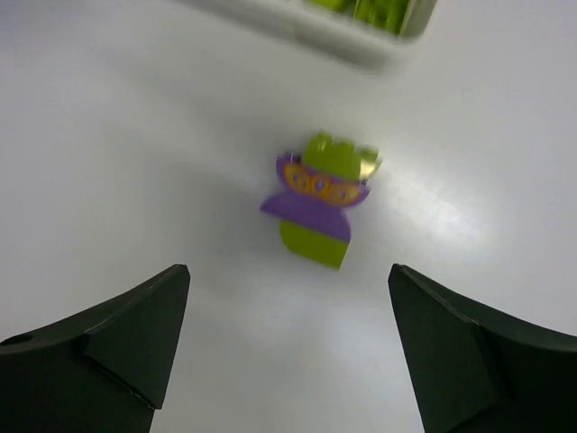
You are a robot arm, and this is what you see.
Prompt: Is the white tray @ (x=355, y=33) rightward of where the gripper currently is? Answer in JSON.
Response: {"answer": true}

Prompt: Please tell me the depth of the white tray as seen from the camera. Answer in m. Round it. Answer in JSON.
Response: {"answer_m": 0.18}

